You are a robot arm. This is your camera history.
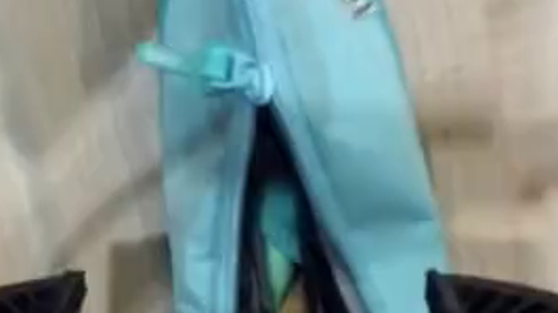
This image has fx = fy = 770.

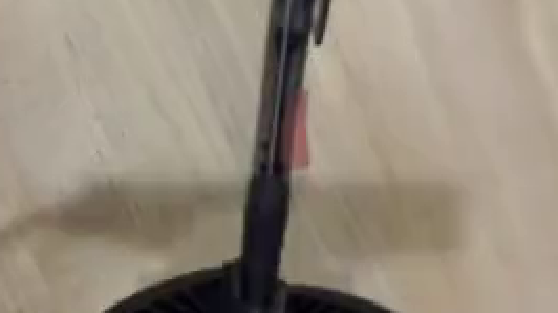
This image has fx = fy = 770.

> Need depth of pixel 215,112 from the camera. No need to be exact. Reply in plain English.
The depth is 32 centimetres.
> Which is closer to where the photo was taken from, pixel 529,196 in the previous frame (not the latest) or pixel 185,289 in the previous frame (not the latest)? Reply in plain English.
I'd say pixel 185,289 in the previous frame (not the latest).
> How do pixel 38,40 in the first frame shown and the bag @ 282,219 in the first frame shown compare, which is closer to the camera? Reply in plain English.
The bag @ 282,219 in the first frame shown sits closer.
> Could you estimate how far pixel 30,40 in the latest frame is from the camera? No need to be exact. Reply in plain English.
31 centimetres, roughly.
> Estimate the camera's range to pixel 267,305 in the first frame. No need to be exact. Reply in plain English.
It's roughly 29 centimetres from the lens.
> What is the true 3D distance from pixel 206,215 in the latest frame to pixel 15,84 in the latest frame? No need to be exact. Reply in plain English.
About 9 centimetres.
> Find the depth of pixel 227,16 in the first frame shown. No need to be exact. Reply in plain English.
The depth is 25 centimetres.
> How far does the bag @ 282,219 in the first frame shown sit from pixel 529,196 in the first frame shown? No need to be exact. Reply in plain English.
They're about 11 centimetres apart.
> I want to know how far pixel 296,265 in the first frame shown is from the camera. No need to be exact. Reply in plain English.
That's 29 centimetres.
